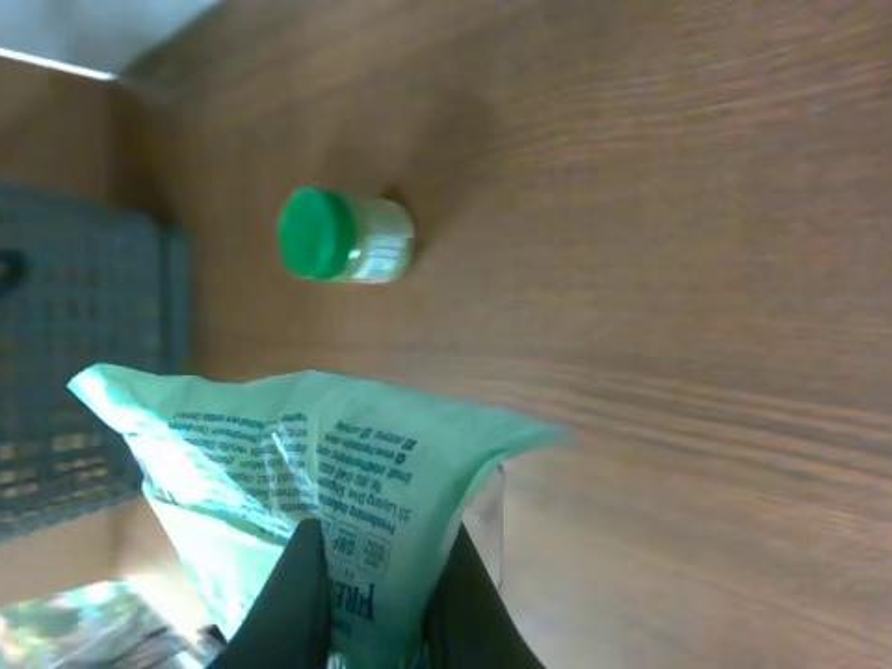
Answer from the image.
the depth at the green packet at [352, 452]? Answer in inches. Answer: The green packet at [352, 452] sits 3.5 inches from the camera.
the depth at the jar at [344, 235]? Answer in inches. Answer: The jar at [344, 235] sits 16.4 inches from the camera.
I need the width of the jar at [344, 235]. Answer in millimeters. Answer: The breadth of the jar at [344, 235] is about 61 millimeters.
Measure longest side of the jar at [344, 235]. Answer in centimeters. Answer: The longest visible dimension of the jar at [344, 235] is 10.1 centimeters.
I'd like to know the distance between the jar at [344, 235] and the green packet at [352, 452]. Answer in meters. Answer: A string stretched from the jar at [344, 235] to the green packet at [352, 452] would measure 0.340 meters.
